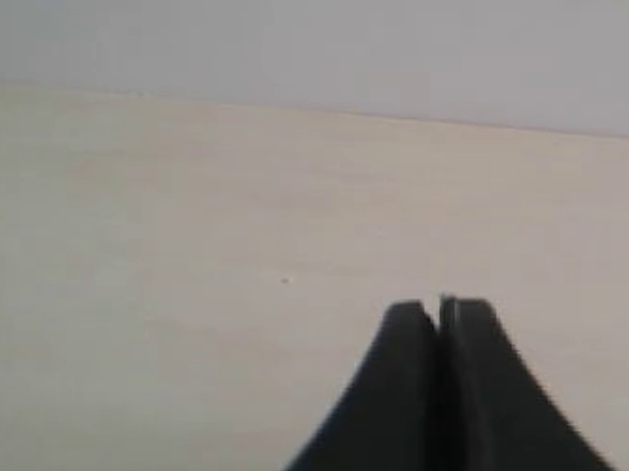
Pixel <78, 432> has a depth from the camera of 434 mm.
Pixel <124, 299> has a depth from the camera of 518 mm.
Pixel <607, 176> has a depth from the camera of 656 mm.
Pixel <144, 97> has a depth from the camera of 745 mm.
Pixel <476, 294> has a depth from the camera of 528 mm.
